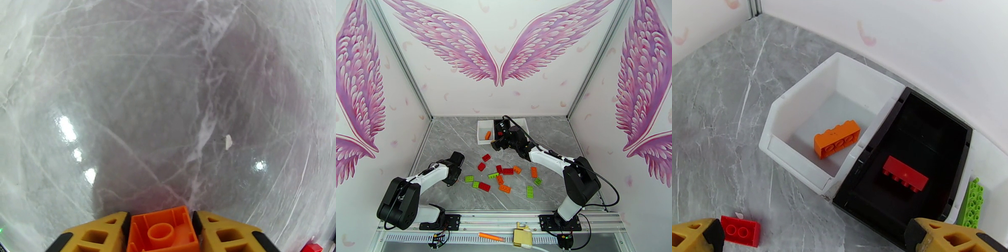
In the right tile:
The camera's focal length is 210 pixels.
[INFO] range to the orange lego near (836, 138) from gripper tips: 19.7 centimeters.
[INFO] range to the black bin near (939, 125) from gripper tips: 25.6 centimeters.
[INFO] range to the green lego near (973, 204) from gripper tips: 27.3 centimeters.
